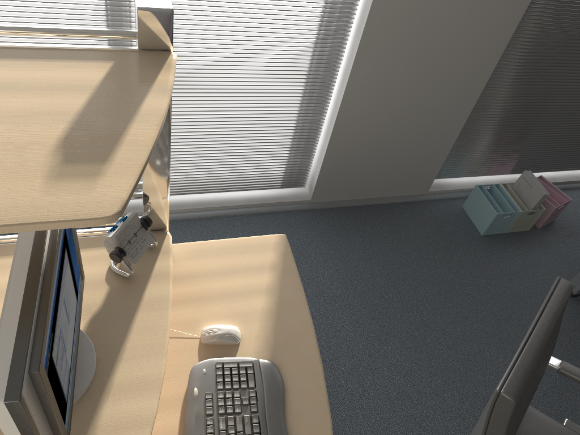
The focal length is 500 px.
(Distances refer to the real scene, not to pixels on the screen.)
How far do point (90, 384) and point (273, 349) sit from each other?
52cm

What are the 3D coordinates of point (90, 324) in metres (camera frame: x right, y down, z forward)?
(-0.49, 0.27, 1.24)

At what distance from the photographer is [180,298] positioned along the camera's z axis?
153cm

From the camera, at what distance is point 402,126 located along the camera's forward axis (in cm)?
268

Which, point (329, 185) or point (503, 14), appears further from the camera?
point (329, 185)

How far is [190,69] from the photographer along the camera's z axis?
7.13ft

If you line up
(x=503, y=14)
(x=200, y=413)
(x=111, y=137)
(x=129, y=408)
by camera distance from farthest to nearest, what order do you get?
1. (x=503, y=14)
2. (x=200, y=413)
3. (x=129, y=408)
4. (x=111, y=137)

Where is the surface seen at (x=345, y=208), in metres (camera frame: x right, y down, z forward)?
(0.33, -0.06, 3.01)

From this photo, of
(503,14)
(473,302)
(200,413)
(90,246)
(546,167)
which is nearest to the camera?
(200,413)

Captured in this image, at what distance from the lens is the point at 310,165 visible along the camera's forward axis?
110 inches

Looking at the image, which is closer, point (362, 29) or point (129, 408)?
point (129, 408)

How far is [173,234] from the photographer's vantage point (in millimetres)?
2625

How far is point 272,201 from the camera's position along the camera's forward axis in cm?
286

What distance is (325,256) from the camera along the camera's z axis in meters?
2.72

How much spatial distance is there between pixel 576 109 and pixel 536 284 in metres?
1.12

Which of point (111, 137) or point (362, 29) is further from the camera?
point (362, 29)

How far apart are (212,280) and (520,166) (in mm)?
2597

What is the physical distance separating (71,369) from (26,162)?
0.49 metres

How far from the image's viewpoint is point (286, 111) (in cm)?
248

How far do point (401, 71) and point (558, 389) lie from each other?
1708 mm

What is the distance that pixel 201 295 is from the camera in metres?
1.55

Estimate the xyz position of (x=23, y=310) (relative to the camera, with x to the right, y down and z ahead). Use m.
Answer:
(-0.42, 0.15, 0.79)

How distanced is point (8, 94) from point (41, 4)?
1151 mm
